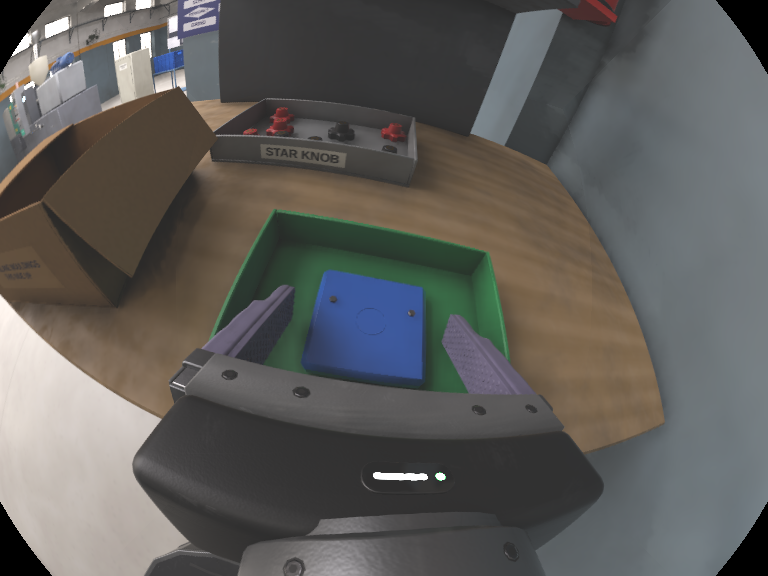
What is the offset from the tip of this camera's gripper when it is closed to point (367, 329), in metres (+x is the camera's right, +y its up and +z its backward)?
(-0.003, -0.009, -0.001)

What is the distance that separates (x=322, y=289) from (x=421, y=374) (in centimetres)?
9.6

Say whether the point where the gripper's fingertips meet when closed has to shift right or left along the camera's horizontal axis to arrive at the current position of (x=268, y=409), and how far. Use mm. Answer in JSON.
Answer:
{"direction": "left", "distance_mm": 18}

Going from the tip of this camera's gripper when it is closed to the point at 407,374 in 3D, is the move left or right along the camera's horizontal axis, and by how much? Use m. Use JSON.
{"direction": "right", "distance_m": 0.025}

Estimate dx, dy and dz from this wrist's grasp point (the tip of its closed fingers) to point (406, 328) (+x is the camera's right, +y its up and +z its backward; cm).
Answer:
(2.5, -1.0, -0.8)

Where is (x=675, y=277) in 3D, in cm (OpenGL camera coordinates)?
(48.3, 1.7, -24.5)

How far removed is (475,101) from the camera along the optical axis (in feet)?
1.551

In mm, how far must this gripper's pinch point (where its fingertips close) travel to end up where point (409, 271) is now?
77

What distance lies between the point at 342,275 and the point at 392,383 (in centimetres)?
9.2

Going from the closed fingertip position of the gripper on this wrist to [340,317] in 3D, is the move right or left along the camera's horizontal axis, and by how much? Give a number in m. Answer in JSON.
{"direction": "left", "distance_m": 0.022}

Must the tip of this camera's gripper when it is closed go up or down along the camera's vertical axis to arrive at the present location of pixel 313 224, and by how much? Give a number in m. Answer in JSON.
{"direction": "up", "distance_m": 0.075}

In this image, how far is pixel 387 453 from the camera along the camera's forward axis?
0.048 metres

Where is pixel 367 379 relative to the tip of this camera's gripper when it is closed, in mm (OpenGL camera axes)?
(-2, -40, 16)

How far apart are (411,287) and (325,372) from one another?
0.097 m

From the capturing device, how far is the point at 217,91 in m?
1.226

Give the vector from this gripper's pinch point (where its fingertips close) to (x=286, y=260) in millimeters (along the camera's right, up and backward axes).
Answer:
(-78, 45, -40)

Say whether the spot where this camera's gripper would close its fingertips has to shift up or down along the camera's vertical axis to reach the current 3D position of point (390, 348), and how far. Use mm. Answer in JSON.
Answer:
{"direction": "down", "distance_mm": 22}

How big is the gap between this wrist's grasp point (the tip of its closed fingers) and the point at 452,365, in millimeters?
75

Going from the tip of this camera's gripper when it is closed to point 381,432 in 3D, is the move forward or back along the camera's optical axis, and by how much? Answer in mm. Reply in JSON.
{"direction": "back", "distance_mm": 129}

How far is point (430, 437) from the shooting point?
57 millimetres
